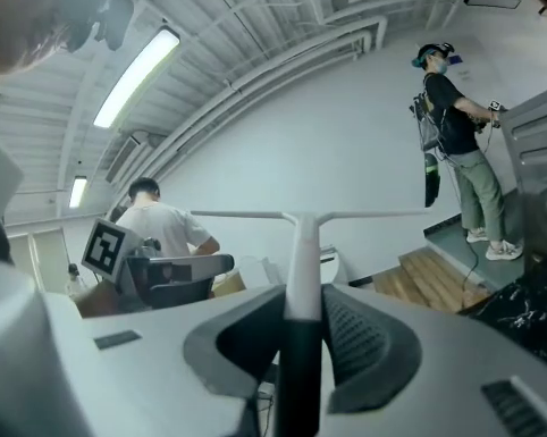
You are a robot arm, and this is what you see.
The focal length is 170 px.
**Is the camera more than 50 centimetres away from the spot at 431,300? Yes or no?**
Yes.

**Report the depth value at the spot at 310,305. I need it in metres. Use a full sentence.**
The spot at 310,305 appears at a camera distance of 0.099 metres.

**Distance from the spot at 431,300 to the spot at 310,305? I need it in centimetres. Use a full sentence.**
The spot at 310,305 and the spot at 431,300 sit about 132.9 centimetres from each other.

